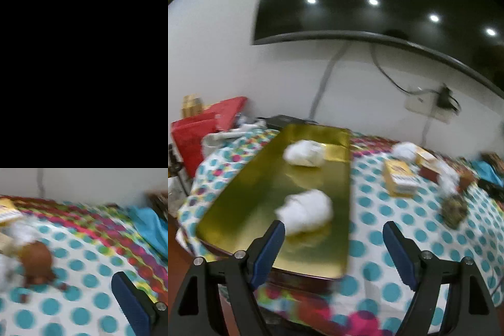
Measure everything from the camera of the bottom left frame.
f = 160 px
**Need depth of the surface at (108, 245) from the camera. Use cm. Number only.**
29.1

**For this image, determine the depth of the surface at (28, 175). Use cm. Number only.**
33.7

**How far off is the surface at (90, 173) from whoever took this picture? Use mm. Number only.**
352

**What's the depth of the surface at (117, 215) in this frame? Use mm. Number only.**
385

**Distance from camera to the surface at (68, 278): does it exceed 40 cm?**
no

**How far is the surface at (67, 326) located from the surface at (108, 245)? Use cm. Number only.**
17.0

